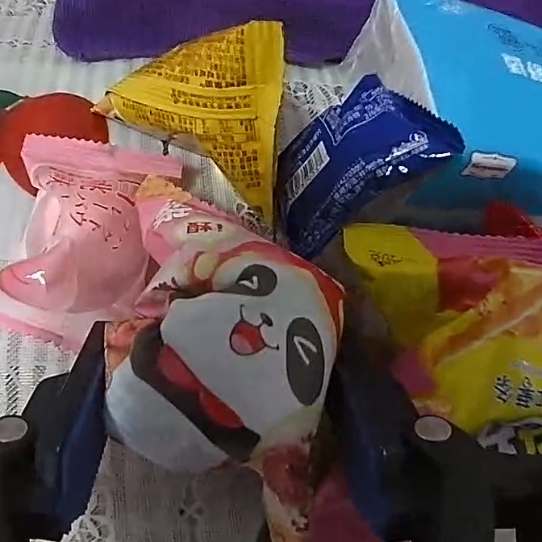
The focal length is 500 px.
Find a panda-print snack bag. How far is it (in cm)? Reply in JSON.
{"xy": [228, 359], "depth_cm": 8.5}
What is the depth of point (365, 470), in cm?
7.1
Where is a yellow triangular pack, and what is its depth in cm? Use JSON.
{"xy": [220, 101], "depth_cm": 13.8}
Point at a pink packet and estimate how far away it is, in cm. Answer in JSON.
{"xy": [75, 246], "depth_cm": 13.1}
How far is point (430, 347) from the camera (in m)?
0.102
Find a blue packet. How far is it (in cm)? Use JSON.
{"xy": [349, 157], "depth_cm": 14.3}
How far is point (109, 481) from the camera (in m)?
0.118
